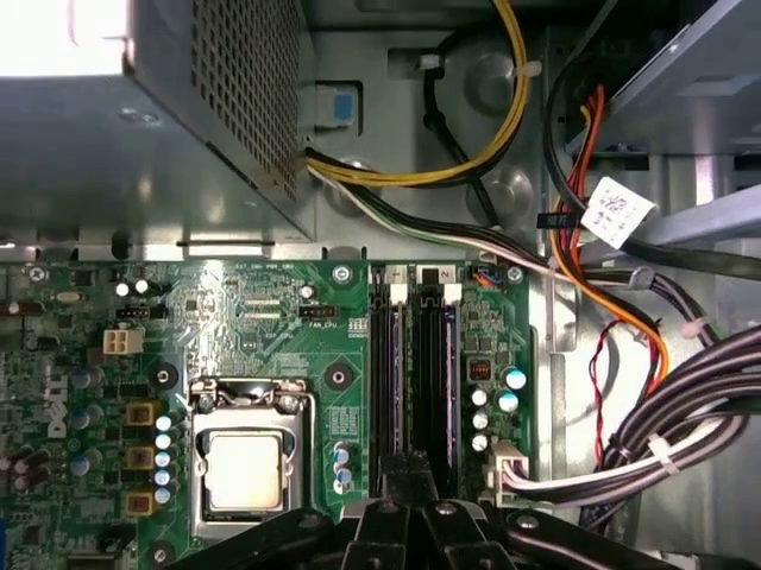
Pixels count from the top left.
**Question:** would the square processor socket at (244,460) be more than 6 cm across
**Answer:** Nope.

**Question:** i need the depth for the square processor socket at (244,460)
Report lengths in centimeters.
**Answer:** 19.1 cm.

